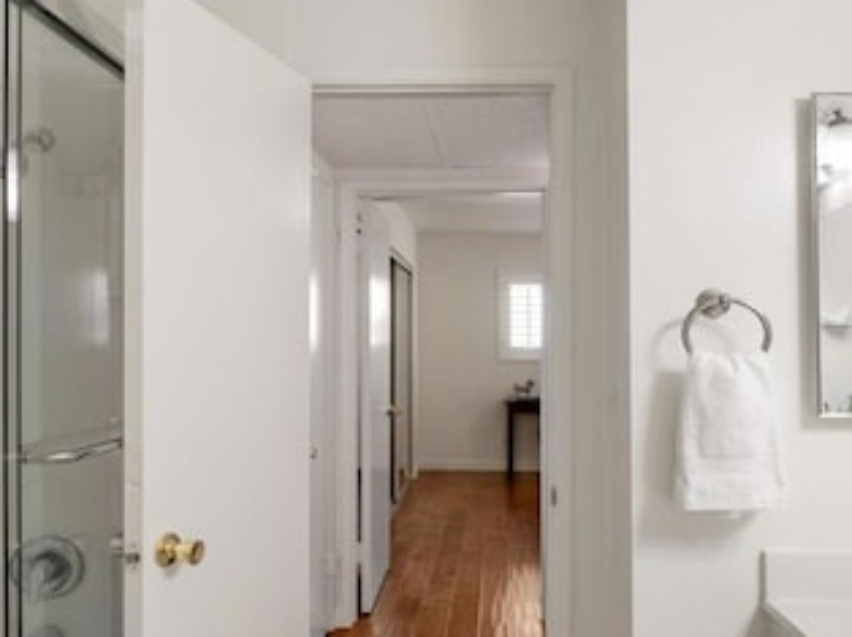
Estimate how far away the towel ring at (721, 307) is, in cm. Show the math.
Edges: (680, 324), (772, 325)
True size ≈ 18.3 cm
Size in pixels = √((772 - 680)² + (325 - 324)²) = 92 px
Focal length ≈ 710 px
Depth = focal length × true size / size in pixels = 710 × 18.3 / 92 = 141.2 cm
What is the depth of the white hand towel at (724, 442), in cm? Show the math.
Edges: (730, 352), (730, 514)
True size ≈ 31.2 cm
Size in pixels = 514 - 352 = 162 px
Depth = focal length × true size / size in pixels = 710 × 31.2 / 162 = 136.7 cm
